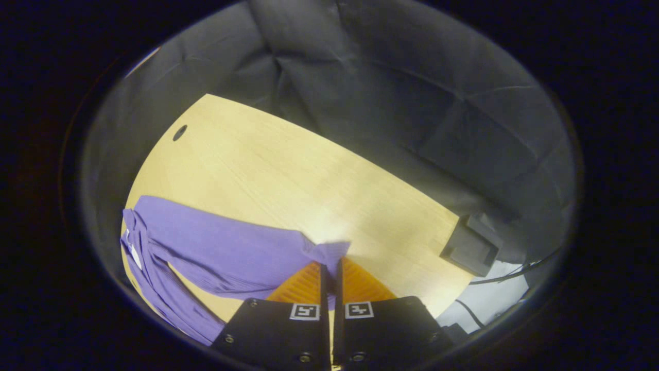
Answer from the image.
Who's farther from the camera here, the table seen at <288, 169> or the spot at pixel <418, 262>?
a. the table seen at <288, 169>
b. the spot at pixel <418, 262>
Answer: a
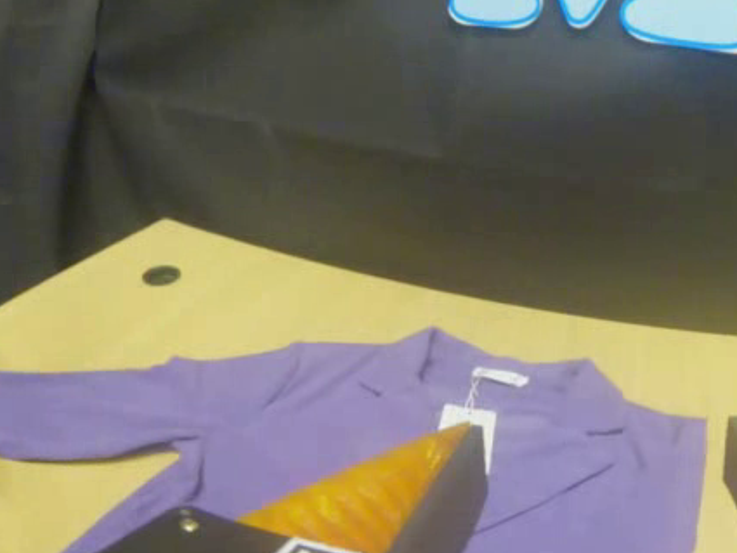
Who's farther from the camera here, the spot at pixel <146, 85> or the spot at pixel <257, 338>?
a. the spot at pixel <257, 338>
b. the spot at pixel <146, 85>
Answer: b
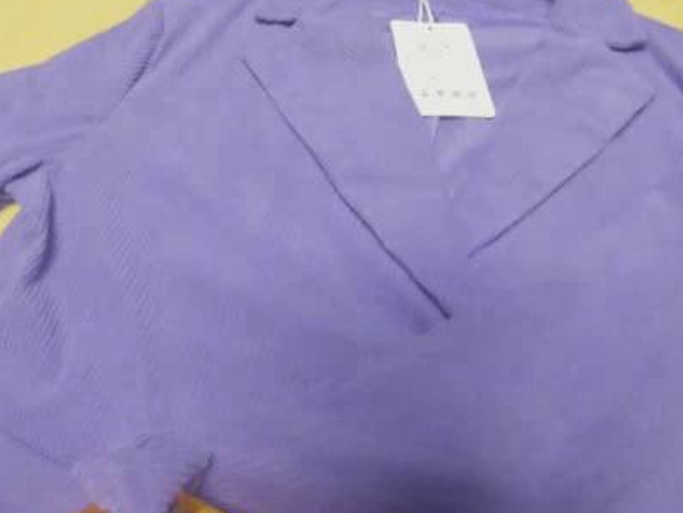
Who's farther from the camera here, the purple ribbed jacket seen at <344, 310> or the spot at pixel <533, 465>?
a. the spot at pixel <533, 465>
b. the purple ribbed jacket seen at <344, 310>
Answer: b
